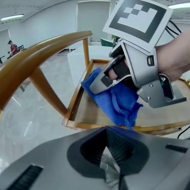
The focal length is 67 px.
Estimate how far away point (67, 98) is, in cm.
98.2
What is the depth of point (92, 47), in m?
1.096
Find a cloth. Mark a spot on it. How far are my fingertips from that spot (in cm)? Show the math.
Where the fingertips would meet: pixel (109, 124), depth: about 11.0 cm
Cloth: pixel (114, 99), depth: about 13.8 cm
Forward = object depth - fingertip depth = 13.8 - 11.0 = 2.8 cm
Right of the fingertips: about 1.2 cm
Down from the fingertips: about -4.2 cm
Total distance = sqrt(forward^2 + right^2 + down^2) = sqrt(2.8^2 + 1.2^2 + (-4.2)^2) = 5.2 cm
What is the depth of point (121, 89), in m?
0.141
